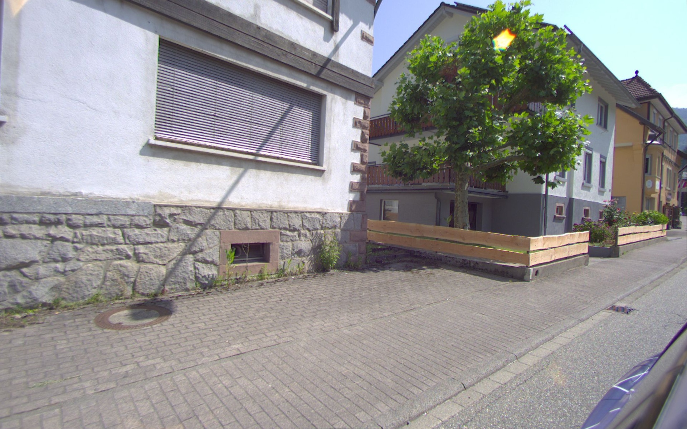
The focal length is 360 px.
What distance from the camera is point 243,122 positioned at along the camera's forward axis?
5.68m

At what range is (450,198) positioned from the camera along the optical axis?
12.9 meters

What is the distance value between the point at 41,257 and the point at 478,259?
744 cm

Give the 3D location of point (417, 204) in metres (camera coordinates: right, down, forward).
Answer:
(2.92, -0.20, 13.13)

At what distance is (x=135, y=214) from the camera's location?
452 cm

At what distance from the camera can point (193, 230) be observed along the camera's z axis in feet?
16.6

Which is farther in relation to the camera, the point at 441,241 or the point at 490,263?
the point at 441,241

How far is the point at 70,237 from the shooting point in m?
4.06

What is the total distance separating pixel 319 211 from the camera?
667 centimetres

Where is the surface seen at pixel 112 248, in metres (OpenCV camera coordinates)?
(-2.76, 0.45, 4.34)

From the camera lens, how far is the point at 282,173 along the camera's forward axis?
6155mm

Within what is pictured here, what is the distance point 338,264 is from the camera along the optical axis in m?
7.04

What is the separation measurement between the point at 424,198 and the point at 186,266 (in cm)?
959

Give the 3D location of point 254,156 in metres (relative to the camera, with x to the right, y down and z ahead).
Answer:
(-1.35, -0.84, 5.69)

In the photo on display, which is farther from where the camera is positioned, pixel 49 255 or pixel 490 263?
pixel 490 263

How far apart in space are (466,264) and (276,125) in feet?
16.4

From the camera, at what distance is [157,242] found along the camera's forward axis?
185 inches

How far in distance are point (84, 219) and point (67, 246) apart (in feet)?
1.09

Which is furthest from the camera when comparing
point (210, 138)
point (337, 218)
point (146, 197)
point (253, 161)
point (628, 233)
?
point (628, 233)

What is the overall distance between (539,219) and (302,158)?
35.9 feet

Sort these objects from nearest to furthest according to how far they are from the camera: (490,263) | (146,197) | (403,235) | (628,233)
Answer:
(146,197) → (490,263) → (403,235) → (628,233)

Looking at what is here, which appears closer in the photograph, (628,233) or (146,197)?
(146,197)

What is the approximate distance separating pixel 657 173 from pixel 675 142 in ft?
29.8
